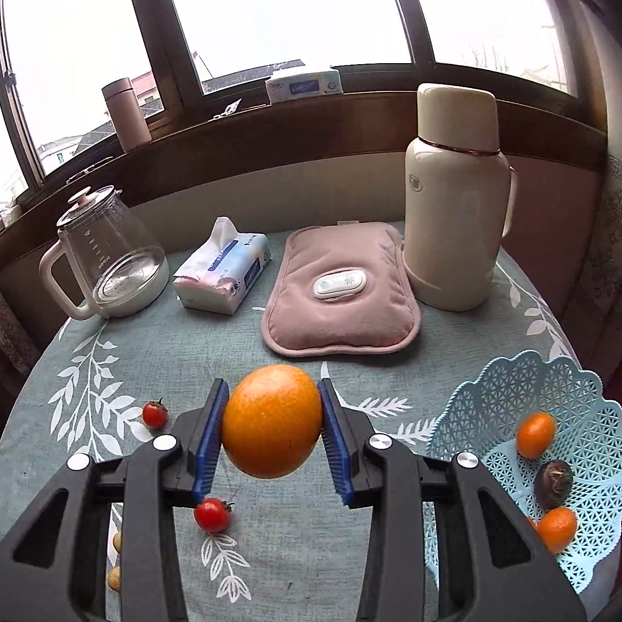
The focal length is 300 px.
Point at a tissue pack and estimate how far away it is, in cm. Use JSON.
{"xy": [218, 275], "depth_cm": 36.9}
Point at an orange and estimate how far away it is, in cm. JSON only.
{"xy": [272, 419], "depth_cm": 9.2}
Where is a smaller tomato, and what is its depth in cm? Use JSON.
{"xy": [213, 513], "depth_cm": 18.6}
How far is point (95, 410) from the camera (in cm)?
30.9
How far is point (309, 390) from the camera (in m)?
0.103
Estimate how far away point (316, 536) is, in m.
0.175
